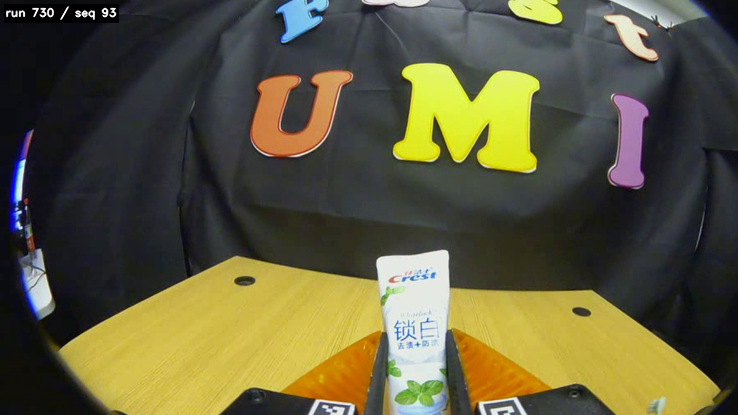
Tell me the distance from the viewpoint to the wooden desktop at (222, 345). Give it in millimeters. 304
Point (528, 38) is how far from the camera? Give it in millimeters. 474
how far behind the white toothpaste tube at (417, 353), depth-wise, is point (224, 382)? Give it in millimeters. 113
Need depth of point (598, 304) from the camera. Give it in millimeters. 412
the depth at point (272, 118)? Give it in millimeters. 643
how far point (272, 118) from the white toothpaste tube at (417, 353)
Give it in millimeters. 697
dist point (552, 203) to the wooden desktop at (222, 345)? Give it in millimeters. 724
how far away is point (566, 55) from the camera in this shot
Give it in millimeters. 455
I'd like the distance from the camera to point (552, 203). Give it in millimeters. 504
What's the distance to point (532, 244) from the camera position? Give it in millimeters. 531
